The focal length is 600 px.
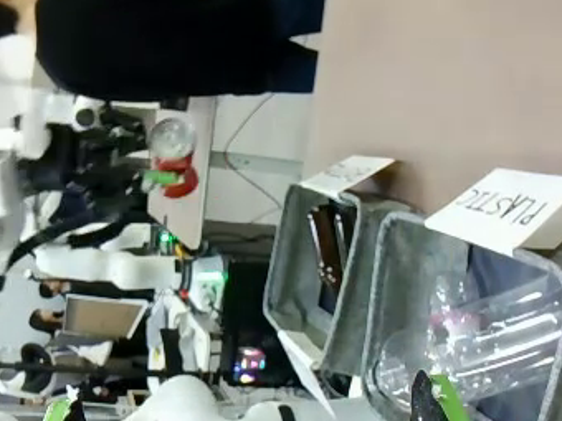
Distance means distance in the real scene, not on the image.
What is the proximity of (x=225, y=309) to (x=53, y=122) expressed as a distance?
1.43 metres

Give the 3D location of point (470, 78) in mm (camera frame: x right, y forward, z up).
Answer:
(209, 632, 147)

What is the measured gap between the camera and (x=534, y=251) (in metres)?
0.43

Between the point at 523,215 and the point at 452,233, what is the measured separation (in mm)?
64

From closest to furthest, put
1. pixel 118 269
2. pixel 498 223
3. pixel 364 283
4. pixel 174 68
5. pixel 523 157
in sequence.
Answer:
1. pixel 498 223
2. pixel 523 157
3. pixel 364 283
4. pixel 174 68
5. pixel 118 269

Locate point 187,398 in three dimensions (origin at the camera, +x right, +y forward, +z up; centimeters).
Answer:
(-13.7, 85.1, -27.9)

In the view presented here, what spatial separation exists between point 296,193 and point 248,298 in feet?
3.81

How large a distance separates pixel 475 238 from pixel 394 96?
0.36m

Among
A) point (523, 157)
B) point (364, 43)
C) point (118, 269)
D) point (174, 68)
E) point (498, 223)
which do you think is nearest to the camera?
point (498, 223)

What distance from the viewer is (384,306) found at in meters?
0.63

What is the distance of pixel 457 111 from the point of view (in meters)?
0.65

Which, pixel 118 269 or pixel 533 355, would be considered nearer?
pixel 533 355

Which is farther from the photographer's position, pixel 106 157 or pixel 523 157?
pixel 106 157

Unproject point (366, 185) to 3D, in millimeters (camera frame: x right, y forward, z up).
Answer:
(116, 810, 34)

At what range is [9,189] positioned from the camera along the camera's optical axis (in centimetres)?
62.5

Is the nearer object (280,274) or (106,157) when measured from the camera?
(106,157)

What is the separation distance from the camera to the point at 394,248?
62.2cm

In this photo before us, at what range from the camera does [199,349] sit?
6.472 ft

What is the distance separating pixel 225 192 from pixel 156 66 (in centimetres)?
143.2

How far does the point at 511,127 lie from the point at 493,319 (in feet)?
0.62

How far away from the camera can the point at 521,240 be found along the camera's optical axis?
42.1 cm

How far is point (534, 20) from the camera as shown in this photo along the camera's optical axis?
0.54 metres

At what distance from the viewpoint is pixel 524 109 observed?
54.9cm
